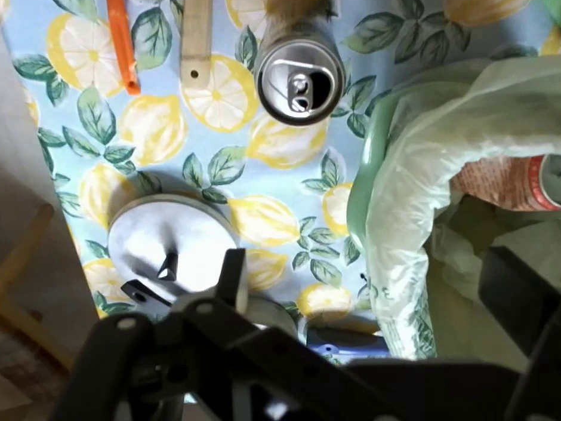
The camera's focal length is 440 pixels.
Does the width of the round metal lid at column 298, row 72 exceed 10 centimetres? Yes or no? No.
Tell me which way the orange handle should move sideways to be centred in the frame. Right.
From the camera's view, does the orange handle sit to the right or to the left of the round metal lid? Left.
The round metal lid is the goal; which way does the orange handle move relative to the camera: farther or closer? Closer.
